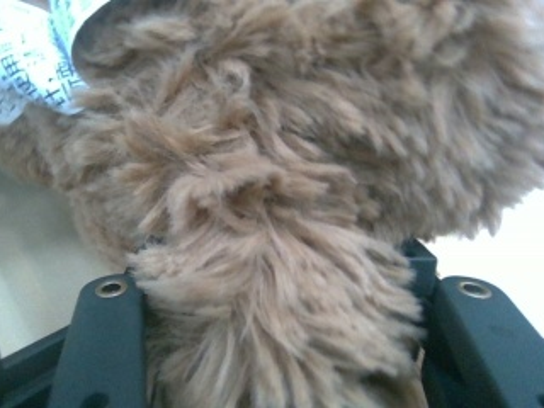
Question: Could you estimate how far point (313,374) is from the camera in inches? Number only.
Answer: 2.6

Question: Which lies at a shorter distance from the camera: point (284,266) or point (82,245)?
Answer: point (284,266)

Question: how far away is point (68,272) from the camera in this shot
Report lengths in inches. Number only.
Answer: 6.1

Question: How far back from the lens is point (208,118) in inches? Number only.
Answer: 3.0

